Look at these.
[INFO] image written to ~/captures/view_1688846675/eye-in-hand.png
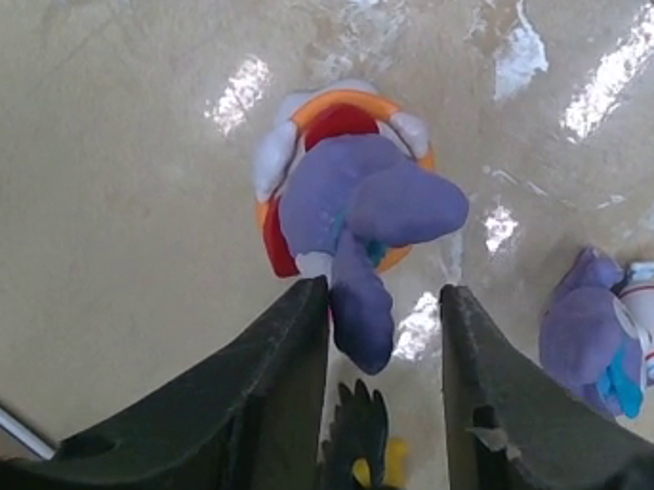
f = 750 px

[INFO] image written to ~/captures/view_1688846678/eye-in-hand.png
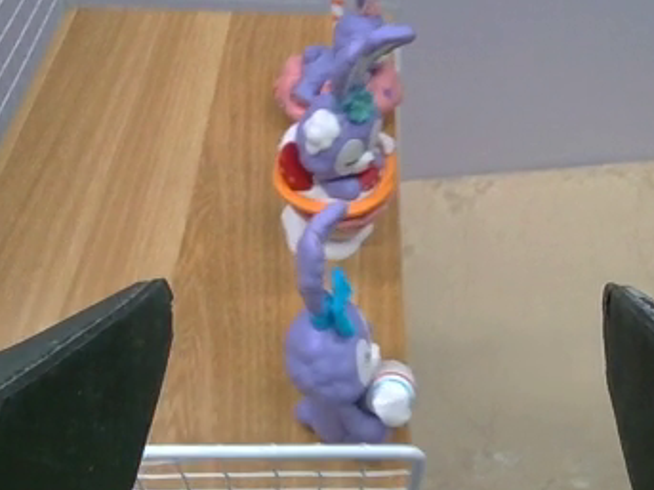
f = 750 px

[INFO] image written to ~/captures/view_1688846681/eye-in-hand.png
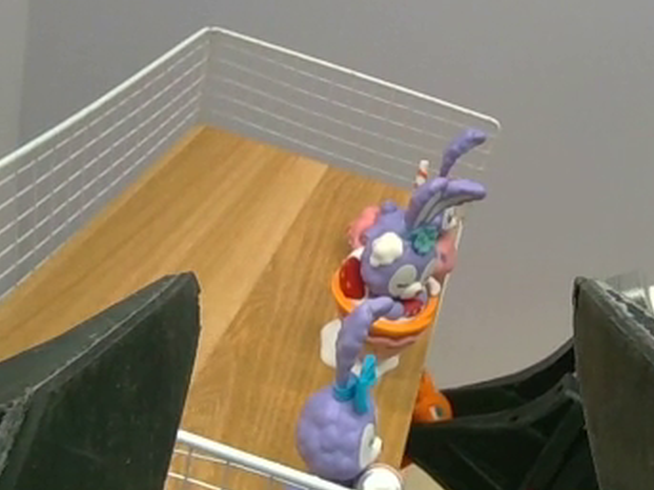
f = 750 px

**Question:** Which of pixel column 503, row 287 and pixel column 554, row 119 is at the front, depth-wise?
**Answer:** pixel column 554, row 119

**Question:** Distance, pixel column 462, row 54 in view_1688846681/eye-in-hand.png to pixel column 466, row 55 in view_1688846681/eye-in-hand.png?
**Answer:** about 4 millimetres

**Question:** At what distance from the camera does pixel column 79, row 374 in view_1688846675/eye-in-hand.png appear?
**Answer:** about 279 millimetres

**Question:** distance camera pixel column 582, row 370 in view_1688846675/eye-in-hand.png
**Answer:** about 176 millimetres

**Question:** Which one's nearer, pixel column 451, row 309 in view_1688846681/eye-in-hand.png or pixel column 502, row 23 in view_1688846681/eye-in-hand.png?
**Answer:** pixel column 502, row 23 in view_1688846681/eye-in-hand.png

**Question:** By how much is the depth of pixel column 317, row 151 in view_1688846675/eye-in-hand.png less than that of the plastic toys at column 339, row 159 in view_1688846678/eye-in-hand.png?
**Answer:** 101 millimetres

